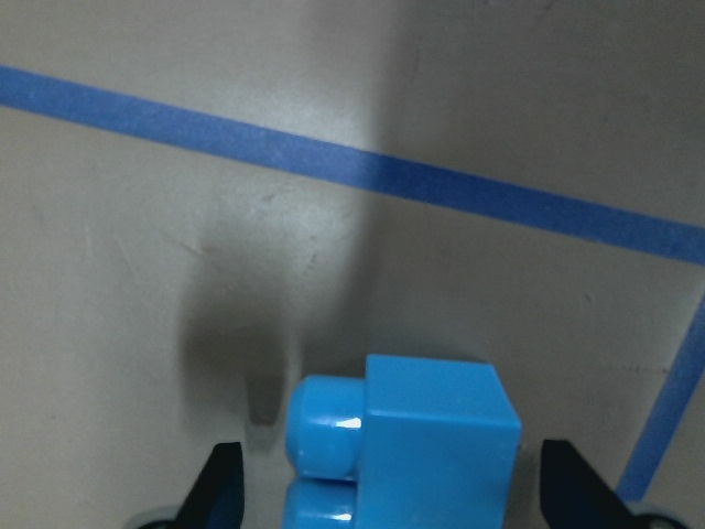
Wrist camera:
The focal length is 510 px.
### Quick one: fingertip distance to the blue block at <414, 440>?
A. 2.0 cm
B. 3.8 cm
B.

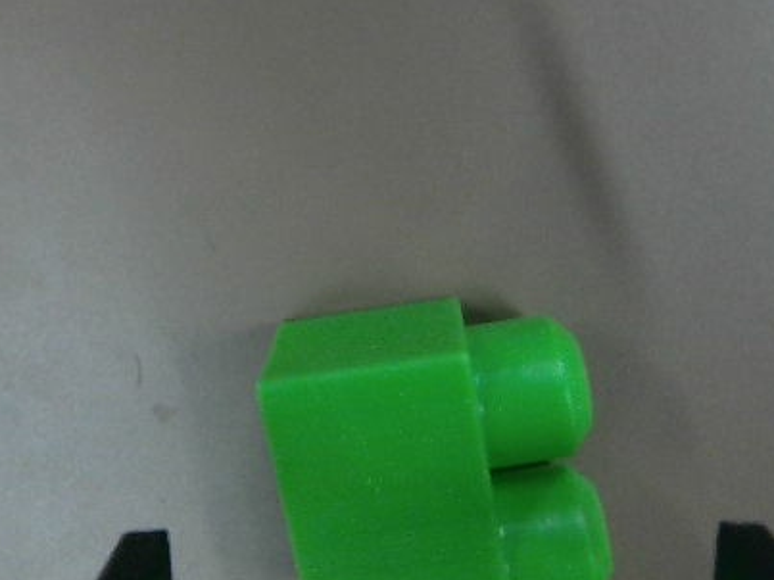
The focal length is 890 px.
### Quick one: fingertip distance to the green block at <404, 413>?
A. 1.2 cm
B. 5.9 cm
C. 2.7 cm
C.

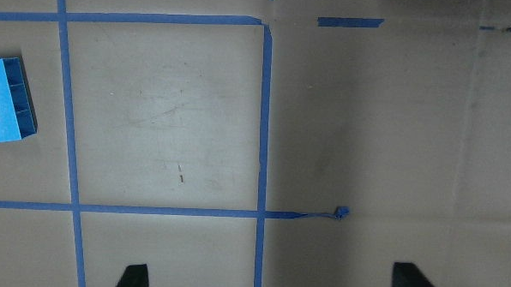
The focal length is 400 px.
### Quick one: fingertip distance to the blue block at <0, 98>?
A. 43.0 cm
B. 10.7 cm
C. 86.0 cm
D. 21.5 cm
A.

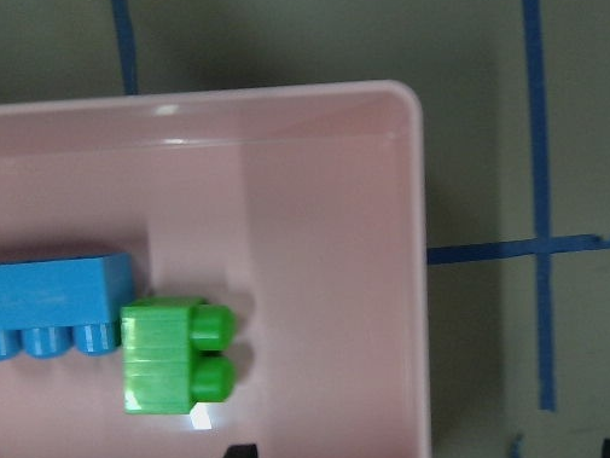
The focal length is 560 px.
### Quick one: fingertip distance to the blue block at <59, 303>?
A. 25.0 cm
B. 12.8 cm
A.

